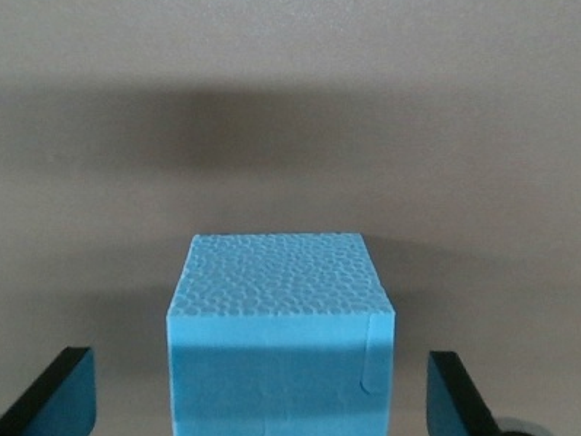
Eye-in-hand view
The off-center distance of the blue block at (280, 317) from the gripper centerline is 0.6 cm to the right.
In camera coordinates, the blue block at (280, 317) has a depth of 14.1 cm.
